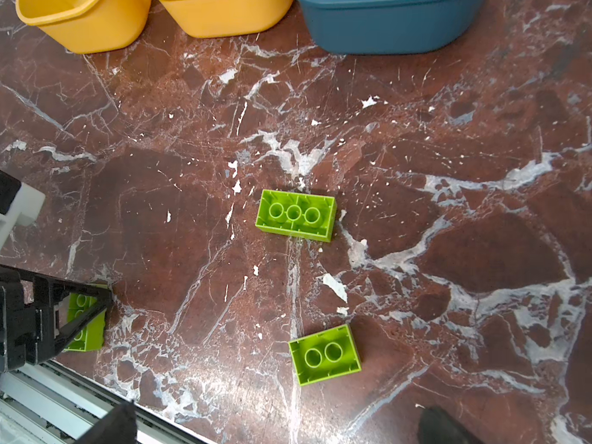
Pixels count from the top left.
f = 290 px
Prompt: The gripper should point straight at the blue tub seen at (353, 24). How far must it move in each in-plane direction (cm)? Reply in plain English.
Response: Jog 6.8 centimeters to the right and 13.7 centimeters up.

Prompt: From the wrist camera view, is the green lego seen at (88, 341) on the gripper's left side? (yes/no)
Response: yes

Prompt: Is the separation between the smaller green brick seen at (325, 353) and the tool tip below 20 centimeters? (yes/no)
Response: yes

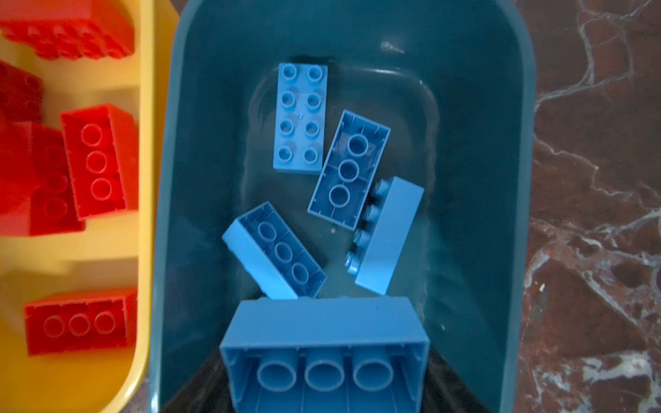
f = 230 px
Prompt: The gripper should point straight at the blue brick seen at (361, 136). How far must it move in each in-plane direction (cm)? Reply in plain English.
Response: Jog 2.7 centimeters to the right and 5.9 centimeters up.

Prompt: From the wrist camera view, is the blue tub seen at (432, 65) on the gripper's left side? (yes/no)
Response: no

Prompt: Is the separation between the blue lego seen at (274, 257) and the tool tip below 4 centimeters? (yes/no)
Response: no

